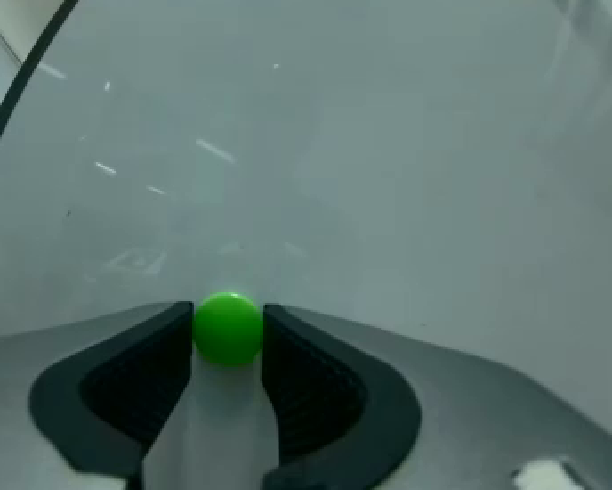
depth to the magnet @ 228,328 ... 111 mm
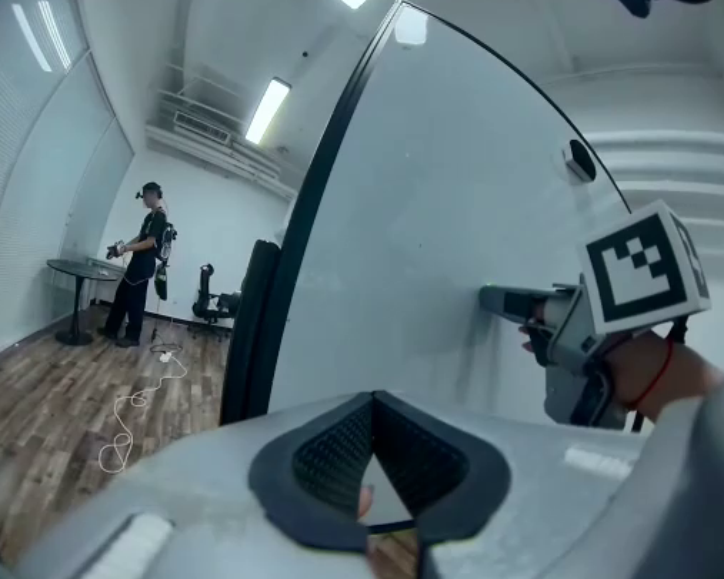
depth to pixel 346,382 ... 193 mm
